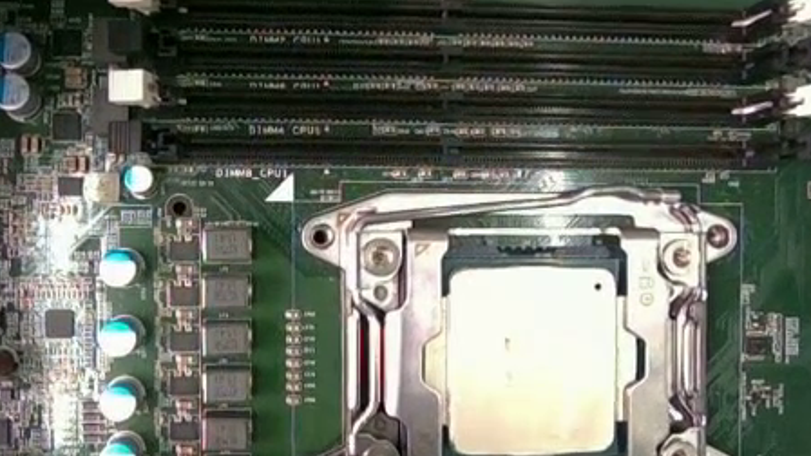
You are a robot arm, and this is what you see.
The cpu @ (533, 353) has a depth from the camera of 16.1 centimeters.
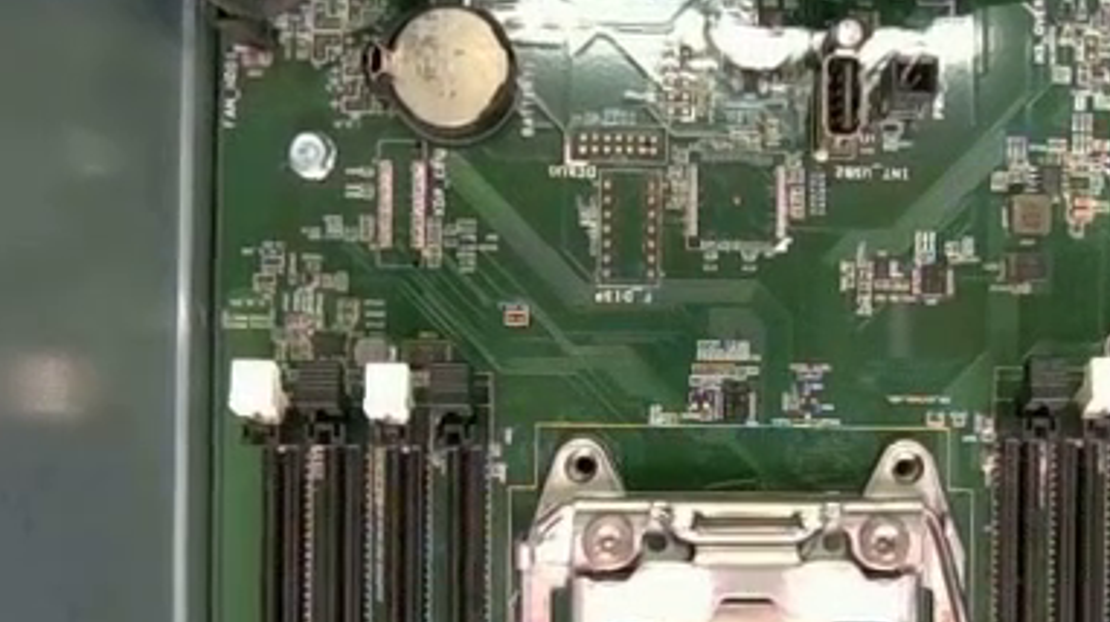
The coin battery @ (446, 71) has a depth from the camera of 19.2 centimeters.
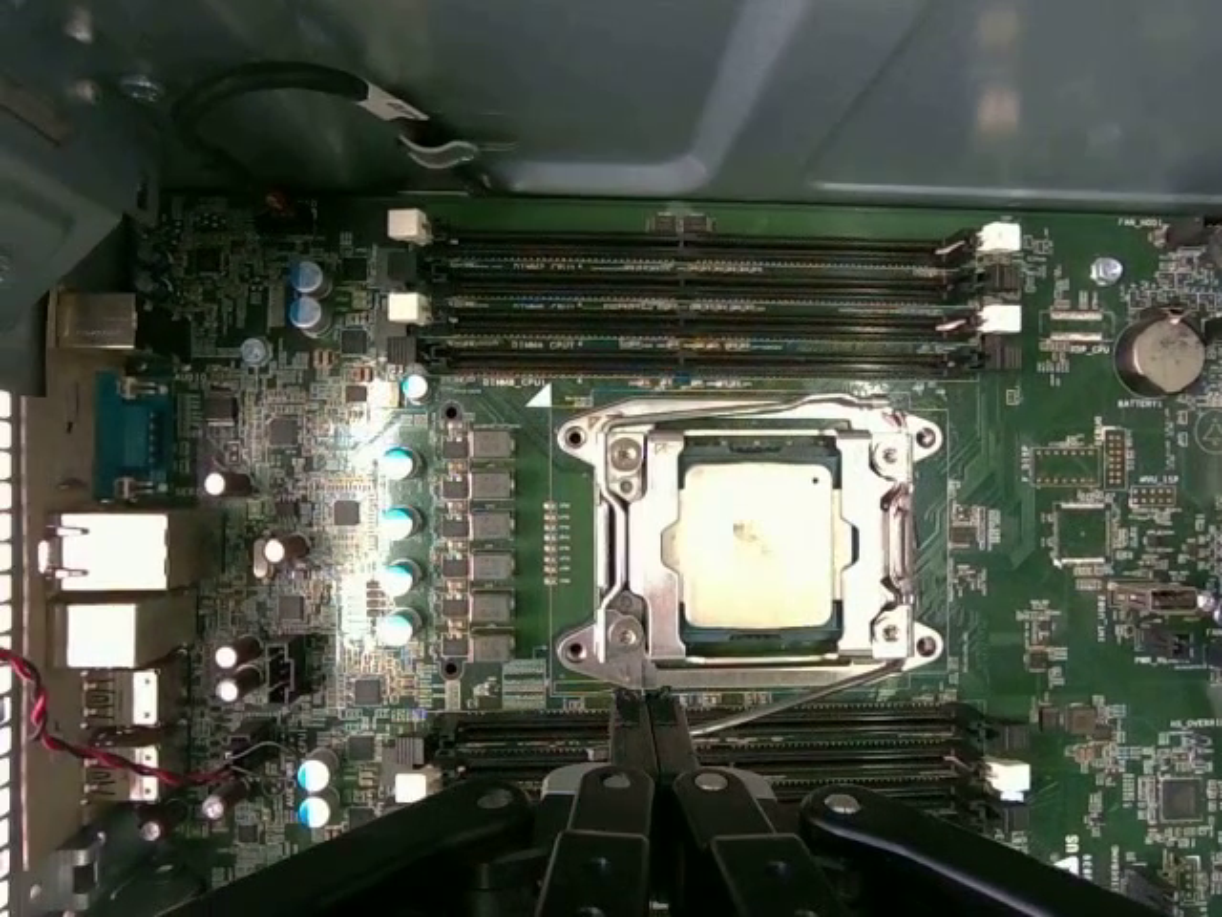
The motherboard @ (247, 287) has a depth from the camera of 19.7 centimeters.
